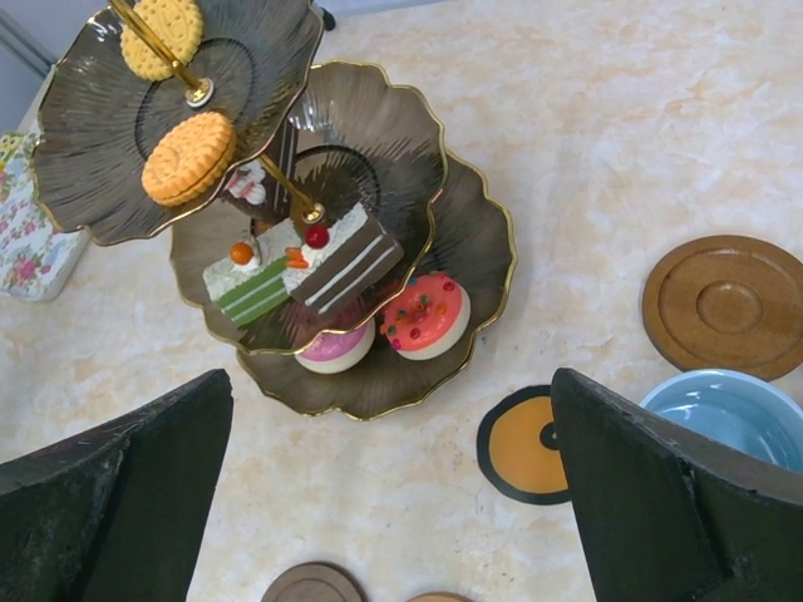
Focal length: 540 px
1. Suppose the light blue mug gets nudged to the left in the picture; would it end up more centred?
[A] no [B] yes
B
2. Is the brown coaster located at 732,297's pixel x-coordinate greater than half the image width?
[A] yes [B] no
A
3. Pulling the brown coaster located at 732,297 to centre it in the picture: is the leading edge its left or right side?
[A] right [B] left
B
